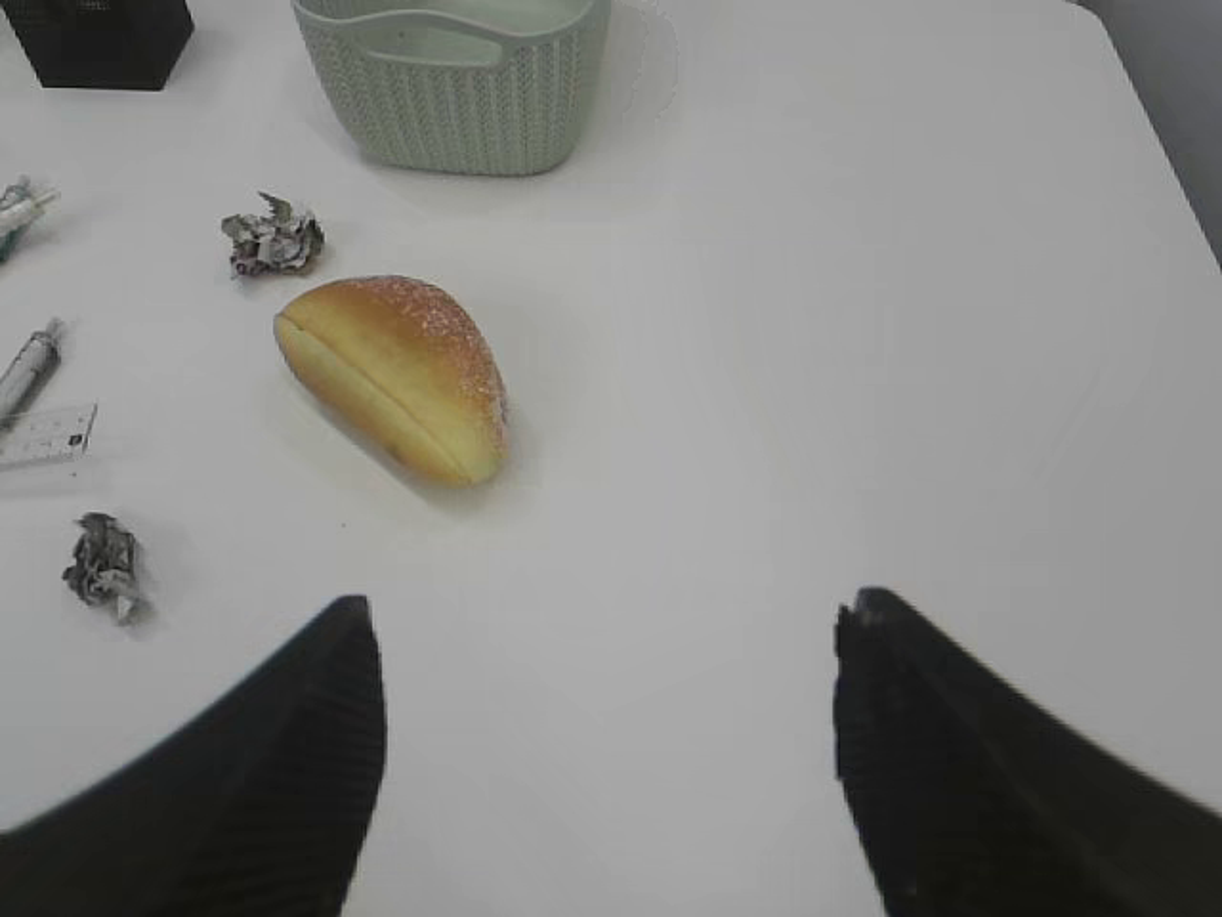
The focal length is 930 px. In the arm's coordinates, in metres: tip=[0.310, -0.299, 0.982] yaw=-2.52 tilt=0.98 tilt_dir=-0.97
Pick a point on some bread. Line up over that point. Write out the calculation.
Bread: at (396, 375)
Spot straight below the gripper: (573, 859)
Error right in the picture ≈ -0.070 m
Error up in the picture ≈ 0.166 m
Picture right, in the arm's axes = (cos(yaw), sin(yaw)) = (cos(-2.52), sin(-2.52)) = (-0.813, -0.582)
Picture up, in the arm's axes = (-sin(yaw), cos(yaw)) = (0.582, -0.813)
Move = error right · picture right + error up · picture up = -0.070 · (-0.813, -0.582) + 0.166 · (0.582, -0.813) = (0.154, -0.094) m
New position = tip + move = (0.310, -0.299) + (0.154, -0.094) = (0.464, -0.393) m
Distance to move = √(0.154² + (-0.094)²) = 0.180 m
Lined up before moving (within 0.02 m)? 0.180 ≥ 0.02, so no
